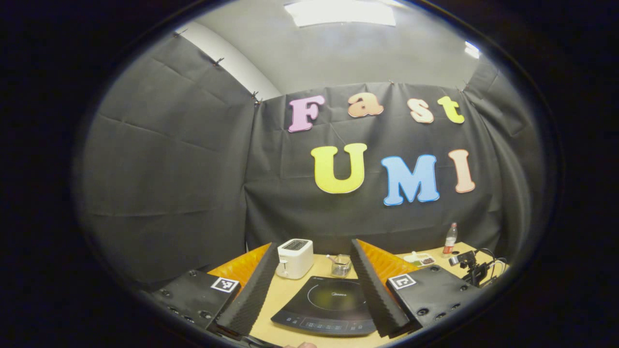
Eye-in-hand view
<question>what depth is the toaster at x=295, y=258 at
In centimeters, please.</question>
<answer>56 cm</answer>
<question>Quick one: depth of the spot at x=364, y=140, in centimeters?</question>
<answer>93 cm</answer>
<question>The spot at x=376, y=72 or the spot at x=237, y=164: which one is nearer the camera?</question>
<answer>the spot at x=237, y=164</answer>
